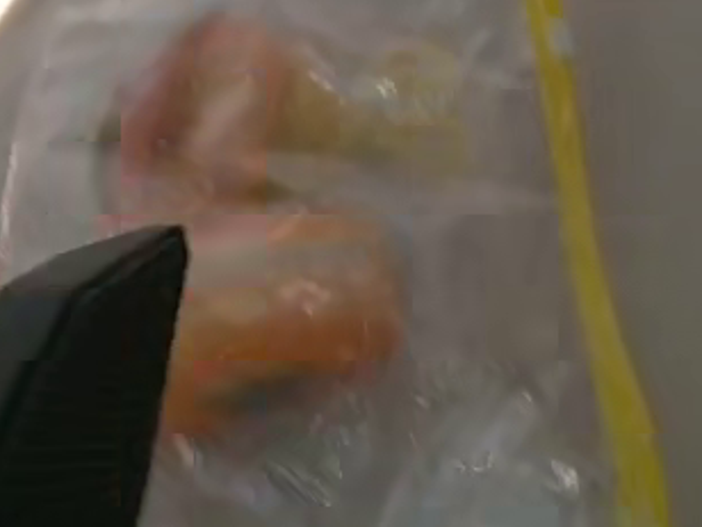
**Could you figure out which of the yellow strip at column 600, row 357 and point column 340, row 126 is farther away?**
Probably point column 340, row 126.

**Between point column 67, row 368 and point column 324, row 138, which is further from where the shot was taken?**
That would be point column 324, row 138.

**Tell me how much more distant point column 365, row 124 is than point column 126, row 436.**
Close to 0.157 meters.

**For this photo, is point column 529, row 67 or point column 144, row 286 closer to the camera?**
Point column 144, row 286 is closer to the camera.

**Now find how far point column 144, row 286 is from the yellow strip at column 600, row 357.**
I get 0.117 meters.

